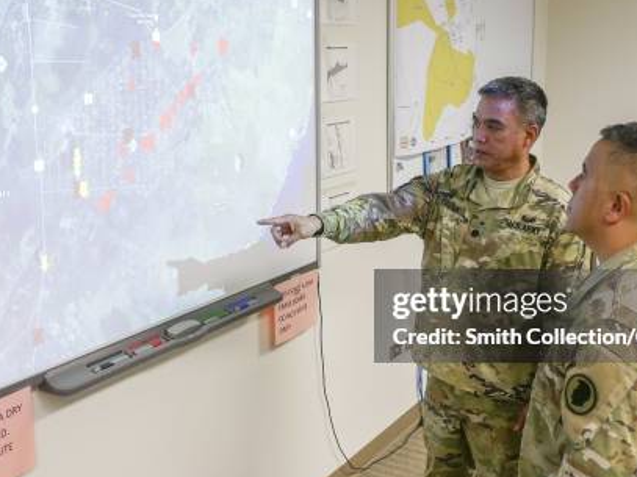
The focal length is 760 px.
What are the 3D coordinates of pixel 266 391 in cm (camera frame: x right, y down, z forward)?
(-16, 48, 240)

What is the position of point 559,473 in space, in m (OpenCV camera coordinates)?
(0.41, 0.40, 1.32)

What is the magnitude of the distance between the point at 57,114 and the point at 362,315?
1.60 metres

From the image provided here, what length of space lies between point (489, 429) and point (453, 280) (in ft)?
1.32

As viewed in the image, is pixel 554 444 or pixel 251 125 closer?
pixel 554 444

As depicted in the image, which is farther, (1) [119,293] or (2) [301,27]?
(2) [301,27]

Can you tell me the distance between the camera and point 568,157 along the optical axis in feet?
14.5

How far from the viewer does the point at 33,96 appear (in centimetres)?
150

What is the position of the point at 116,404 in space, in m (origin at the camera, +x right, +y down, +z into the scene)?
(-0.49, 0.40, 1.84)

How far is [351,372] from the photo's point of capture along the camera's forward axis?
2884mm

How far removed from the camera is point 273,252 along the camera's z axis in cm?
228

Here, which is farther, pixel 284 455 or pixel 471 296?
pixel 284 455

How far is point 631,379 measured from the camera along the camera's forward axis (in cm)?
123

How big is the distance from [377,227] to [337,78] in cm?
65

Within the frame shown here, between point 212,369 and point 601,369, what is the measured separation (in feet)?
3.90

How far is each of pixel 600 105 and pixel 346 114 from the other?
224 centimetres

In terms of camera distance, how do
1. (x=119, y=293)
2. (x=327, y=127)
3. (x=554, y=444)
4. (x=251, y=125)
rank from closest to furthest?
1. (x=554, y=444)
2. (x=119, y=293)
3. (x=251, y=125)
4. (x=327, y=127)

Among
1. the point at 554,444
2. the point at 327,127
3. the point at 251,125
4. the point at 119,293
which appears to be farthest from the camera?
the point at 327,127

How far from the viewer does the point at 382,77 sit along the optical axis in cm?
280

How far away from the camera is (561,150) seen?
14.6 feet

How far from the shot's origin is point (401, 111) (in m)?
2.91

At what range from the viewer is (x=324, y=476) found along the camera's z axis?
277 cm

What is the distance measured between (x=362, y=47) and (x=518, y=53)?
60.2 inches
